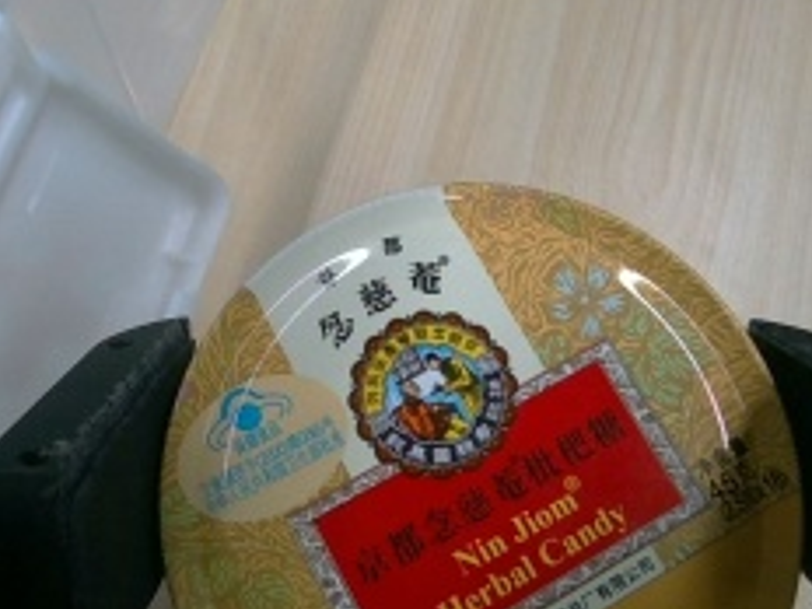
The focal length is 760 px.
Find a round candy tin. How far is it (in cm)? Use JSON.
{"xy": [484, 488], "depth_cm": 7.8}
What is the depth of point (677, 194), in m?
0.22
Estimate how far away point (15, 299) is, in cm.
12.1
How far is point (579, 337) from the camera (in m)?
0.08
